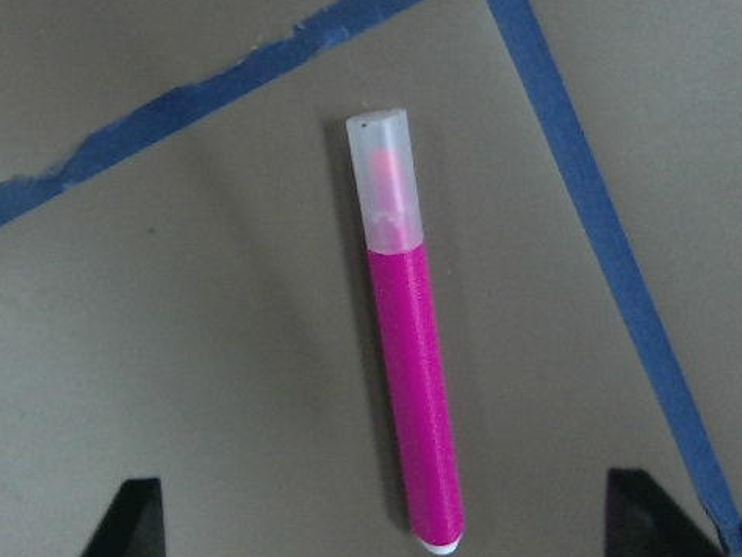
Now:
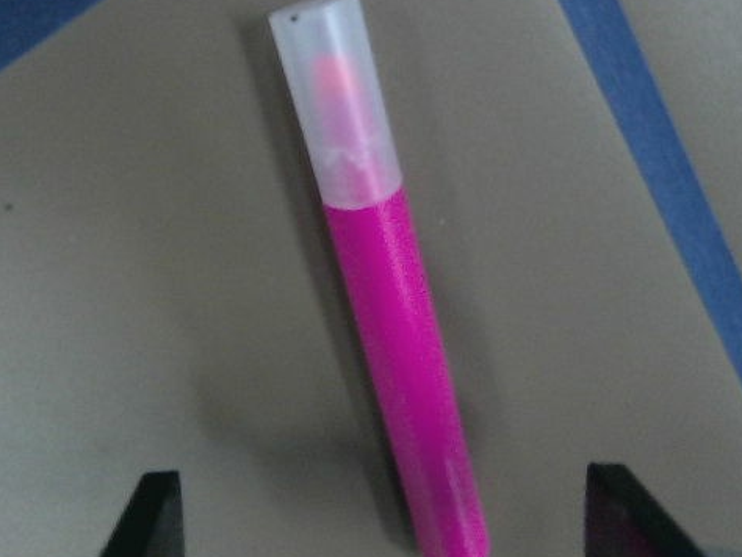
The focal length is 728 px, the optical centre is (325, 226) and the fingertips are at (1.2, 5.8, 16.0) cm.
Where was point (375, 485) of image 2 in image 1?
[379, 468]
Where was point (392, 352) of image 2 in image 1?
[405, 363]
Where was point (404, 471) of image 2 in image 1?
[405, 459]
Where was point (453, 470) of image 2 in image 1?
[442, 461]
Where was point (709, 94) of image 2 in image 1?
[645, 200]
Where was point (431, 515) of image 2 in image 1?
[422, 495]
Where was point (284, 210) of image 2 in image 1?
[338, 251]
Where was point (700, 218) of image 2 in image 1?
[637, 288]
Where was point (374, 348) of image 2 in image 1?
[393, 360]
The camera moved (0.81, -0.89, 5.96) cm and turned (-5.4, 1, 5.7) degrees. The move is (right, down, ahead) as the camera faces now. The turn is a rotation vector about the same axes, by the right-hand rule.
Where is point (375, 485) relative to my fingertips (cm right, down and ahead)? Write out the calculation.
Match in image 1: (379, 468)
Lens distortion: small
Without the rotation = (379, 468) rotated by (5.4, -1, -5.7) degrees = (385, 388)
Parallax in y = 388 − 485 = -97 px
Pixels from centre = 388 − 226 = 162 px
Depth = (focal length × move down − pixels from centre × move ahead) ÷ parallax = (728 × (-0.89) − 162 × 5.96) ÷ (-97) = (-647.92 − 965.52) ÷ (-97) = -1613.44 ÷ (-97) = 16.6 cm
Right of the camera = (x − centre x) × depth ÷ focal length = (375 − 325) × 16.6 ÷ 728 = 1.1 cm
Down from the camera = (y − centre y) × depth ÷ focal length = (485 − 226) × 16.6 ÷ 728 = 5.9 cm
From the fingertips = (right, down, depth) − fingertips = (1.1, 5.9, 16.6) − (1.2, 5.8, 16.0) = (-0.1, 0.1, 0.6) cm
Between the fingers? maybe
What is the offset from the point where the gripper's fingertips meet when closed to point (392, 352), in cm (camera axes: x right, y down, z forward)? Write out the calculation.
Match in image 1: (405, 363)
Lens distortion: small
Without the rotation = (405, 363) rotated by (5.4, -1, -5.7) degrees = (401, 285)
Parallax in y = 285 − 352 = -67 px
Pixels from centre = 285 − 226 = 59 px
Depth = (focal length × move down − pixels from centre × move ahead) ÷ parallax = (728 × (-0.89) − 59 × 5.96) ÷ (-67) = (-647.92 − 351.64) ÷ (-67) = -999.56 ÷ (-67) = 14.9 cm
Right of the camera = (x − centre x) × depth ÷ focal length = (392 − 325) × 14.9 ÷ 728 = 1.4 cm
Down from the camera = (y − centre y) × depth ÷ focal length = (352 − 226) × 14.9 ÷ 728 = 2.6 cm
From the fingertips = (right, down, depth) − fingertips = (1.4, 2.6, 14.9) − (1.2, 5.8, 16.0) = (0.2, -3.2, -1.1) cm
Between the fingers? no
